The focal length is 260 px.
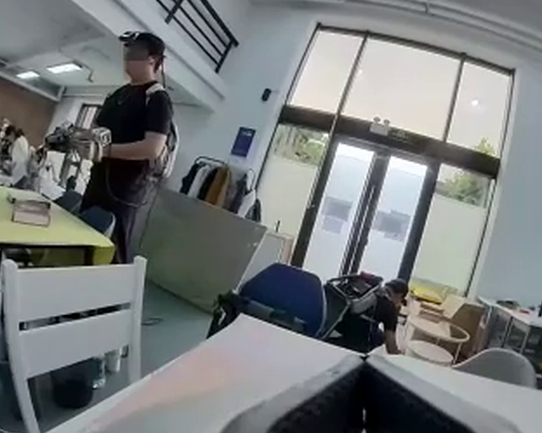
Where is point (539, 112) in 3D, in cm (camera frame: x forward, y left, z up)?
(241.0, -381.1, 171.2)

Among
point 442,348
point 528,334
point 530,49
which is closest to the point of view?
point 528,334

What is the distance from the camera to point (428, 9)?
115.25 inches

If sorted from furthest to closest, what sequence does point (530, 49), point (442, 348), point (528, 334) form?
1. point (530, 49)
2. point (442, 348)
3. point (528, 334)

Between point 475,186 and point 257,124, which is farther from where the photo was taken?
point 257,124

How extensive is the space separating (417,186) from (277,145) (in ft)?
7.58

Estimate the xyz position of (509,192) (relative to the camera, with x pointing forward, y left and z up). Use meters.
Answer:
(2.572, -3.180, 0.392)

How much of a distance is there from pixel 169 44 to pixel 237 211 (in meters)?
2.30

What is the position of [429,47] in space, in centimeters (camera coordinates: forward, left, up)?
(341.4, -241.8, 293.1)

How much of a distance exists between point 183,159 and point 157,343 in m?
3.24

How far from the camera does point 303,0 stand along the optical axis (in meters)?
4.14

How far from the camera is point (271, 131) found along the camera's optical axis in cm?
418.2

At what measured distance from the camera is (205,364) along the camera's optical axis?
51.9 cm

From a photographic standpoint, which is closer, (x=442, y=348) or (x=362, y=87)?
(x=442, y=348)

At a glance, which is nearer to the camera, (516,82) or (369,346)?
(369,346)

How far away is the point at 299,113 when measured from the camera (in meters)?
4.12

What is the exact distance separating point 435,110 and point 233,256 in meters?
3.53

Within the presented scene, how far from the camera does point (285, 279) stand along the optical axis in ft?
4.42

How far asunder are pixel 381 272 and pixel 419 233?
31.16 inches

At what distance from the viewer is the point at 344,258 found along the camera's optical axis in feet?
12.05

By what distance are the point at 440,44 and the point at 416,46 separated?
41.5 cm

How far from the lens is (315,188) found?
12.749ft

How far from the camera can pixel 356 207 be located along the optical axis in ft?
12.07
